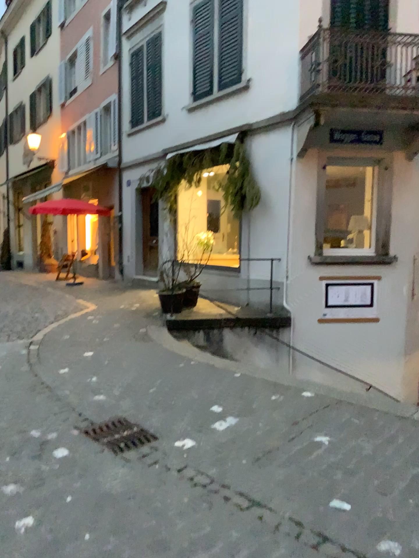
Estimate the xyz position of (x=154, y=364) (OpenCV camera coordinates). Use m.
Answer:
(-0.55, 0.94, 4.75)

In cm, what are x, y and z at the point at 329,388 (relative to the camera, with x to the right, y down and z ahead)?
(107, 102, 408)

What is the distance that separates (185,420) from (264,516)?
4.14 feet

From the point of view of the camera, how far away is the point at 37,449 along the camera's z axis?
302cm

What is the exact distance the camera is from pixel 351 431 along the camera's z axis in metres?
3.22

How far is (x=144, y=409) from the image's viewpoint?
3.71 m

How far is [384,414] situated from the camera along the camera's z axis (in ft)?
11.5

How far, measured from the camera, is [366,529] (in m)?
2.22

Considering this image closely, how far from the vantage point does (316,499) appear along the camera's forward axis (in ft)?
8.07

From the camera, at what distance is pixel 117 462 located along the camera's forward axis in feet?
9.48

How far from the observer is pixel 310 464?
2.81 metres

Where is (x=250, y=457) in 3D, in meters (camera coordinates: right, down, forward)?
(0.27, 1.17, 2.92)

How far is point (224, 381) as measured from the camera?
427 centimetres

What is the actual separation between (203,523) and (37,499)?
0.89 m

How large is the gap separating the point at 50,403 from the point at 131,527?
185 centimetres
